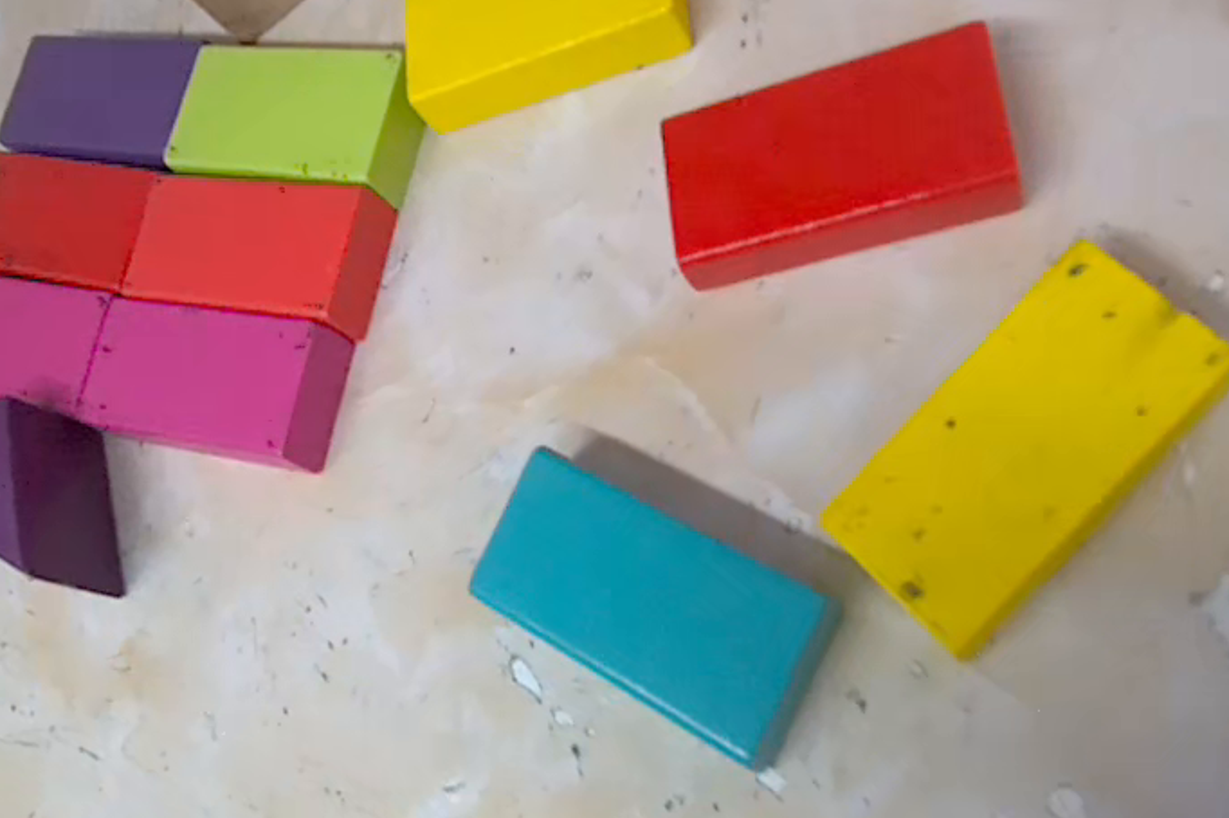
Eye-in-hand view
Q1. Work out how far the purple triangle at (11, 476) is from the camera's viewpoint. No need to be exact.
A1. Looks like 0.26 m.

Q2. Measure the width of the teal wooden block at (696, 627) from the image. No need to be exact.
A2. Looks like 0.03 m.

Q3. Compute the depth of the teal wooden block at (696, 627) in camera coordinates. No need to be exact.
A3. Maybe 0.21 m.

